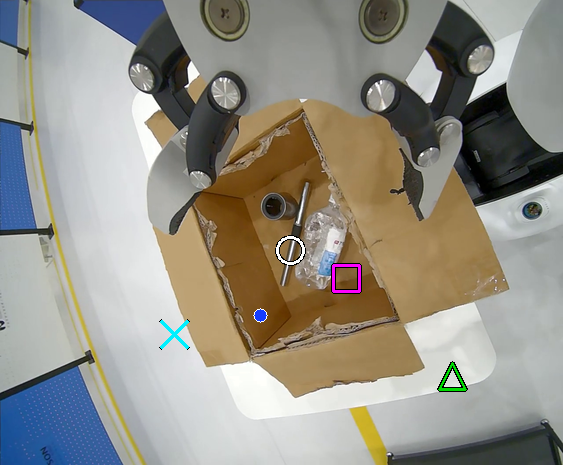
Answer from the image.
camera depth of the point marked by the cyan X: 145.8 centimetres
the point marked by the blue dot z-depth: 37.9 centimetres
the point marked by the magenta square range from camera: 41.8 centimetres
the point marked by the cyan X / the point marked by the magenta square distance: 157.7 centimetres
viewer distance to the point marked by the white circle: 44.9 centimetres
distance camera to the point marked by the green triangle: 36.8 centimetres
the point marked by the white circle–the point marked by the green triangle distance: 37.6 centimetres
